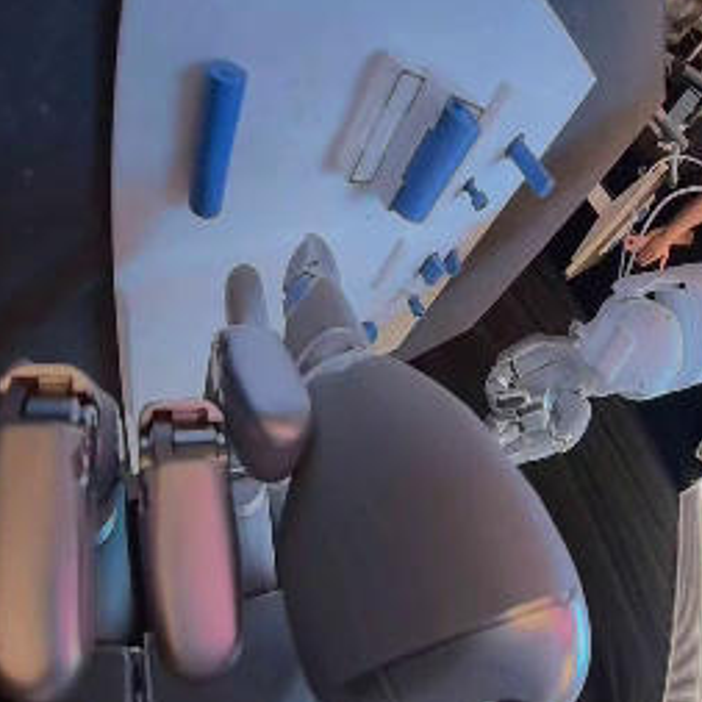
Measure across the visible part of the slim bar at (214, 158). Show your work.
Actual span ≈ 5.0 cm
Edges: (208, 218), (226, 61)
Apparent span = sqrt((226 - 208)^2 + (218 - 61)^2) = 158 px
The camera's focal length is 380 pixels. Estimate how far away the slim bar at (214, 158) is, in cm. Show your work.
Distance = focal length * actual span / apparent span = 380 * 5.0 / 158 = 12.0 cm
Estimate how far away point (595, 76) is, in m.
0.269
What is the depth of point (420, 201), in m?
0.201
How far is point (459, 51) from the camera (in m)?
0.167
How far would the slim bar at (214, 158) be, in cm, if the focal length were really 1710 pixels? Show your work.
Distance = focal length * actual span / apparent span = 1710 * 5.0 / 158 = 54.1 cm
